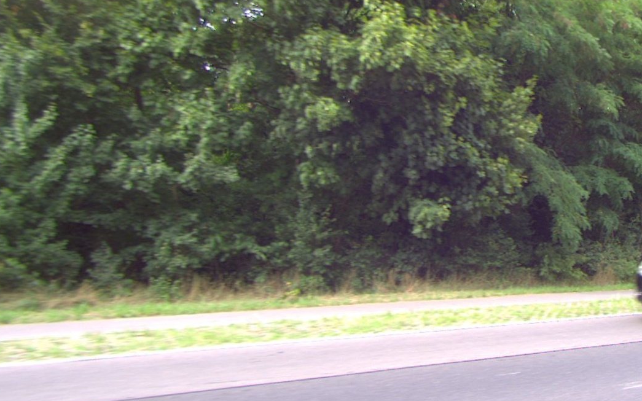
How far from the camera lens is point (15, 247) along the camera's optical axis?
40.7ft

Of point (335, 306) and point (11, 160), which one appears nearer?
point (335, 306)

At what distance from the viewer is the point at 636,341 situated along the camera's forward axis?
22.2ft

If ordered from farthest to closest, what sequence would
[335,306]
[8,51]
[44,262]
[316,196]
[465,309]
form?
[316,196]
[44,262]
[8,51]
[335,306]
[465,309]

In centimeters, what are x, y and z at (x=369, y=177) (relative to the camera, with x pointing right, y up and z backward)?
(106, 46, -1293)

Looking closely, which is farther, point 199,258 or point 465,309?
point 199,258

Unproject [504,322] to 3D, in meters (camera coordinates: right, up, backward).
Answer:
(2.54, -1.63, -8.05)

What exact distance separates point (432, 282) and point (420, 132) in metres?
4.16

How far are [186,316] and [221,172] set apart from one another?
3.71 m

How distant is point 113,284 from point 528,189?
982 centimetres

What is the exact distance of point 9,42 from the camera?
12317mm

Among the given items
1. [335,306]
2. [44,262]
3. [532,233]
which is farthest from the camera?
[532,233]

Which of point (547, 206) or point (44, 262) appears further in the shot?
point (547, 206)

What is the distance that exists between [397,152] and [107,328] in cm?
646

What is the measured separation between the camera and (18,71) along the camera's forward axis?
1201 cm

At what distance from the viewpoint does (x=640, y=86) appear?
15879mm

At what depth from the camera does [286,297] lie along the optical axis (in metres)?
12.1

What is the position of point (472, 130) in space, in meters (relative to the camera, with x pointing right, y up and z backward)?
(3.47, 1.55, -13.55)

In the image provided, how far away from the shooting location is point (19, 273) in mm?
12193

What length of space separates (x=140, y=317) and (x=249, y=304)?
1.94 m

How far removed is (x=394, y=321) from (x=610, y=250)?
11527 mm

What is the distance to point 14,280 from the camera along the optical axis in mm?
12370

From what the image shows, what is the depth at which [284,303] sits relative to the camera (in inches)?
445
